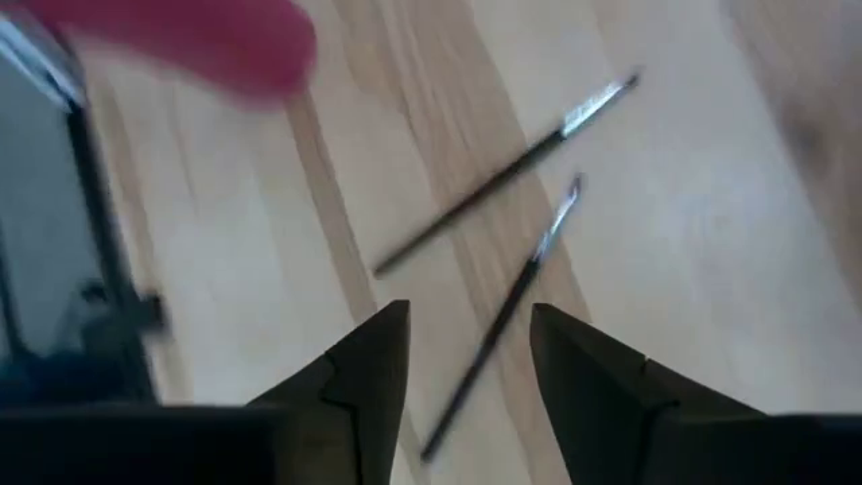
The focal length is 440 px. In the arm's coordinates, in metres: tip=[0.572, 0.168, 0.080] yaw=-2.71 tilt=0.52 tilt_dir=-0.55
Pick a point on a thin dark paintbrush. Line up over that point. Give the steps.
Thin dark paintbrush: pixel (534, 263)
Going straight down, the gripper lands at: (516, 300)
Error right in the image ≈ 0.008 m
Error up in the image ≈ 0.015 m
Image right, in the arm's axes = (cos(yaw), sin(yaw)) = (cos(-2.71), sin(-2.71)) = (-0.908, -0.418)
Image up, in the arm's axes = (-sin(yaw), cos(yaw)) = (0.418, -0.908)
Move = error right × image right + error up × image up = 0.008 × (-0.908, -0.418) + 0.015 × (0.418, -0.908) = (-0.001, -0.017) m
New position = tip + move = (0.572, 0.168) + (-0.001, -0.017) = (0.571, 0.151) m
Distance to move = √((-0.001)² + (-0.017)²) = 0.017 m
Already lined up (within 0.02 m)? 0.017 < 0.02, so yes
